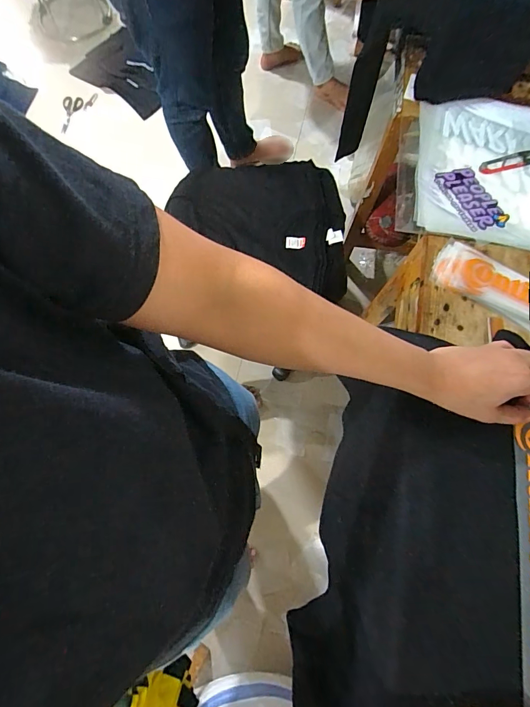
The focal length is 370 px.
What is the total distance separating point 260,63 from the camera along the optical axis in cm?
166.1

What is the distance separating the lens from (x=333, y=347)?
30.4 cm

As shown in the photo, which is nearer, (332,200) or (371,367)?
(371,367)

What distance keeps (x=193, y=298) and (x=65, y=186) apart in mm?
94

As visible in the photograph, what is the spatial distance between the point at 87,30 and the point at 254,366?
2.19 metres

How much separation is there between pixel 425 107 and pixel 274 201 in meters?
0.47

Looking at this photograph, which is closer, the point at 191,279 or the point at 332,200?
the point at 191,279

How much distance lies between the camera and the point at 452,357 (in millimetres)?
375

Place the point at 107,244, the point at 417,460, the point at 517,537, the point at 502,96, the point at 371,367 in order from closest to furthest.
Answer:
1. the point at 107,244
2. the point at 371,367
3. the point at 517,537
4. the point at 417,460
5. the point at 502,96

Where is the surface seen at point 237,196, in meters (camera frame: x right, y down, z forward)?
(-0.080, -0.460, 1.059)

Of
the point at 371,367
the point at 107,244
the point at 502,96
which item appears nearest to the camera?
the point at 107,244

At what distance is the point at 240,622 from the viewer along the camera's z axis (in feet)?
3.73

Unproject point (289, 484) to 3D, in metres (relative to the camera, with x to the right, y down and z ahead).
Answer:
(0.078, 0.428, 1.234)

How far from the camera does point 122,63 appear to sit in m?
1.73

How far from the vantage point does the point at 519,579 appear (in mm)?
367

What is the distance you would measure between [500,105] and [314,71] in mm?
1189

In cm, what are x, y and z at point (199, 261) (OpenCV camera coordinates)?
(-4.3, -6.1, 23.9)

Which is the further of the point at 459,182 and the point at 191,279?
the point at 459,182

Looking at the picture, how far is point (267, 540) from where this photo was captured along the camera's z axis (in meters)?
1.21

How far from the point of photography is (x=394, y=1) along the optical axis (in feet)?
2.09

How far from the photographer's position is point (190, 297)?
0.24 metres

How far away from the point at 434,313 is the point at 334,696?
1.693 feet

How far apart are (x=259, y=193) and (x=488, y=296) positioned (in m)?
0.71
